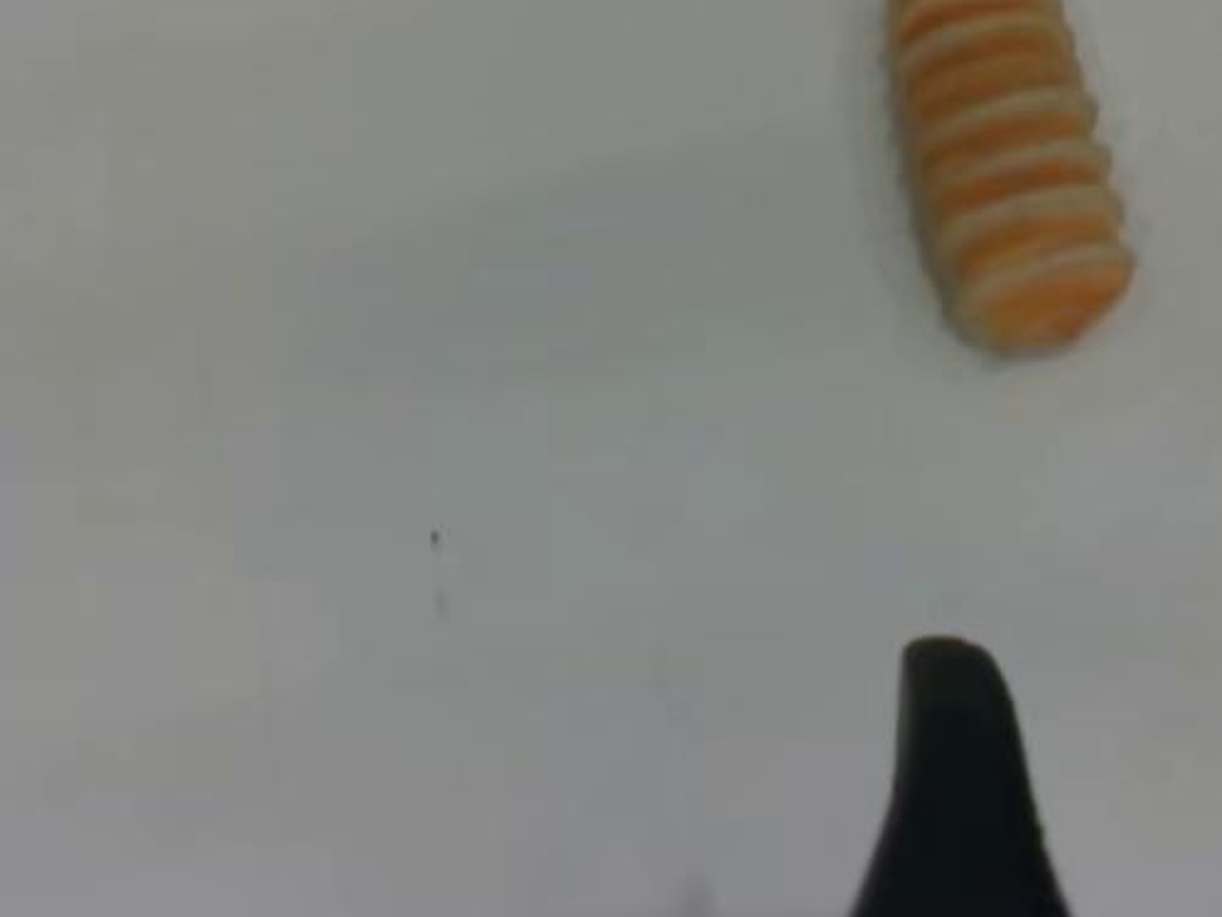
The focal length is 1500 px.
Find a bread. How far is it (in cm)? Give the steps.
Location: (1019, 207)
Edges: (910, 168), (1094, 122)
Span in pixels = sqrt((1094 - 910)**2 + (168 - 122)**2) = 190 px
Physical span ~ 6.2 cm
Distance = focal length * physical span / span in pixels = 1500 * 6.2 / 190 = 48.9 cm
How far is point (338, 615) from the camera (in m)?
0.496
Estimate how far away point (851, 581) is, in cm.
49.0
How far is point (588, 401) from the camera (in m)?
0.515
